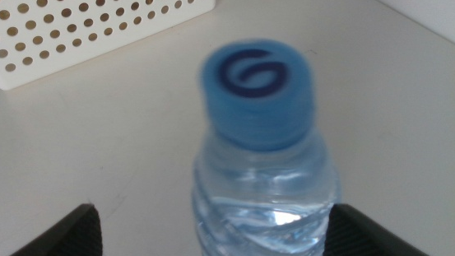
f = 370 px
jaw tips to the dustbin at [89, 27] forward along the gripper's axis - 24.6 cm
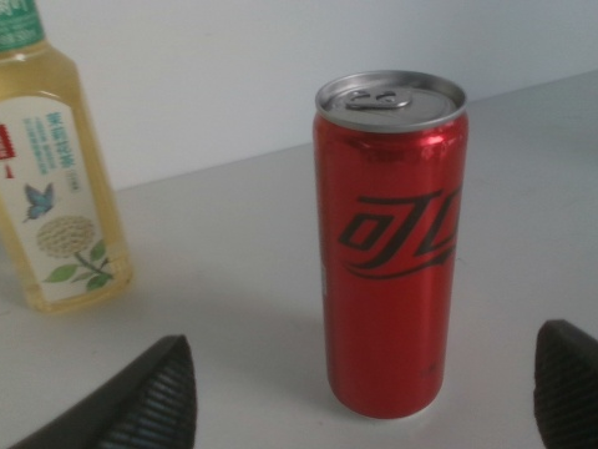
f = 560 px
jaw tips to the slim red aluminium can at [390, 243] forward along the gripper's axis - 8.0 cm
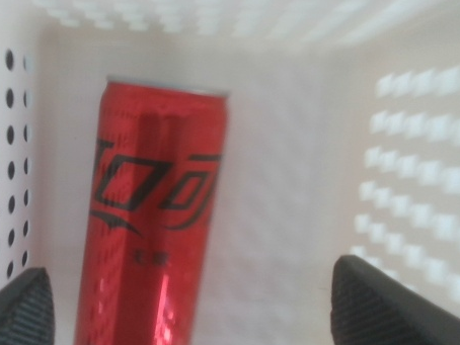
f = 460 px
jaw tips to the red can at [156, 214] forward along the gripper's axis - 7.3 cm
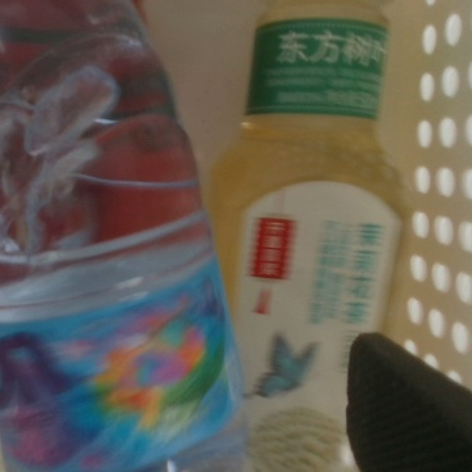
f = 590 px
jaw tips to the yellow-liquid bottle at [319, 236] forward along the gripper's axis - 8.1 cm
